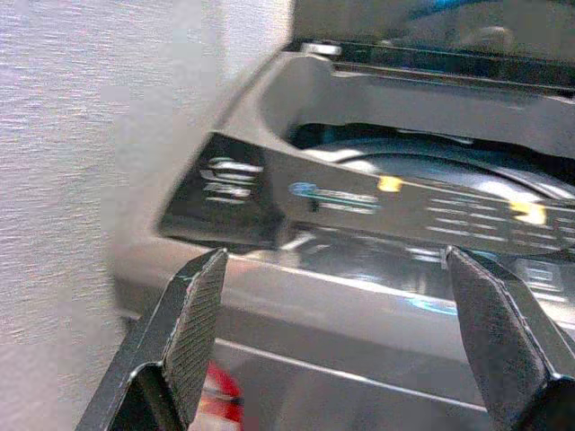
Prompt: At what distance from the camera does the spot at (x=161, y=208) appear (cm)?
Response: 21.4 centimetres

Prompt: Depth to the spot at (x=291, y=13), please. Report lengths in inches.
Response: 19.8 inches

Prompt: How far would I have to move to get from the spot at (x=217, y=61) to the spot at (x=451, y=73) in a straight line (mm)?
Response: 375 millimetres

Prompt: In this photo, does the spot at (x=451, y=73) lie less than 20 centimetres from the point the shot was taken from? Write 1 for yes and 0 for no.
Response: 0

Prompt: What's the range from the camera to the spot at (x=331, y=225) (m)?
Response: 0.216 metres

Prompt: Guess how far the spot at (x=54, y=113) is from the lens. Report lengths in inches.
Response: 13.4 inches

